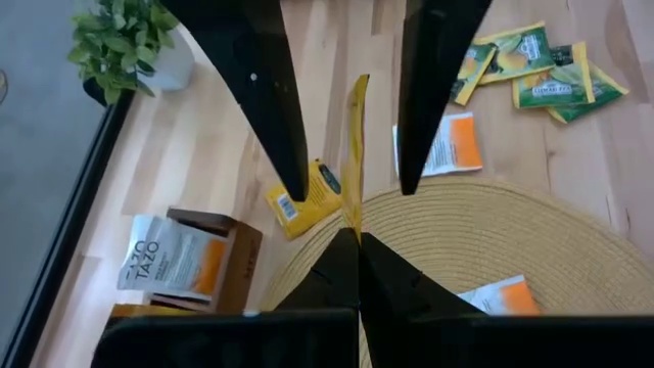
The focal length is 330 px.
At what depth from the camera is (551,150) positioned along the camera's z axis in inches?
11.98

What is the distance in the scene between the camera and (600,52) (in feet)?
1.072

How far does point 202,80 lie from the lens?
0.474 metres

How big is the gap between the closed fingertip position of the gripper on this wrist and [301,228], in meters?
0.235

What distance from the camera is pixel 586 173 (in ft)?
0.948

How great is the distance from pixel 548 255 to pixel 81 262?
512 millimetres

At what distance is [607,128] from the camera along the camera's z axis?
0.980 feet

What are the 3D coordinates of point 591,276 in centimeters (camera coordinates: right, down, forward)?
(20.7, 7.1, 25.9)

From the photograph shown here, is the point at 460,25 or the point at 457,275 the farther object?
the point at 457,275

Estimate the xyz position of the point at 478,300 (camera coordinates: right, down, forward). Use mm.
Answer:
(122, 92, 269)

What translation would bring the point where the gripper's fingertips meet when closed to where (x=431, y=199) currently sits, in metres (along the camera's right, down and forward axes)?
(0.088, -0.007, 0.208)

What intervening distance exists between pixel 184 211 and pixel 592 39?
0.443 m

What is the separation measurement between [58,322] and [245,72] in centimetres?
45.8

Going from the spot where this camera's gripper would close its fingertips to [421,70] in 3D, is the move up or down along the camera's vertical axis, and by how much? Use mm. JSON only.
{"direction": "up", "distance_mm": 49}

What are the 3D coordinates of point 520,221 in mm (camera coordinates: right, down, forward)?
(167, 30, 288)

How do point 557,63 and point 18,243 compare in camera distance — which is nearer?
point 557,63

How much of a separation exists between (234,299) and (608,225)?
33.1 cm

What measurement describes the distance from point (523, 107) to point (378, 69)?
0.164 metres

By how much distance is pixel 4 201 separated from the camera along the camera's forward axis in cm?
184.1

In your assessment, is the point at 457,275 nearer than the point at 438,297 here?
No

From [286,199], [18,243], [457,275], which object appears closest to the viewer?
[457,275]

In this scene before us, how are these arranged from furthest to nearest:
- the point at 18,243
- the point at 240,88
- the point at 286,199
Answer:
the point at 18,243 > the point at 286,199 > the point at 240,88

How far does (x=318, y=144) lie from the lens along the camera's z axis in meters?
0.378

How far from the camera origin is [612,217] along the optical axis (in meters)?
0.271

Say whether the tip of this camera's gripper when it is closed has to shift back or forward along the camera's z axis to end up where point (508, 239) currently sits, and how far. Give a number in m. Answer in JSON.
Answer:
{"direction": "forward", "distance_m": 0.176}

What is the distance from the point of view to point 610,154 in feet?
0.949

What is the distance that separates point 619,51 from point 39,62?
314.6 centimetres
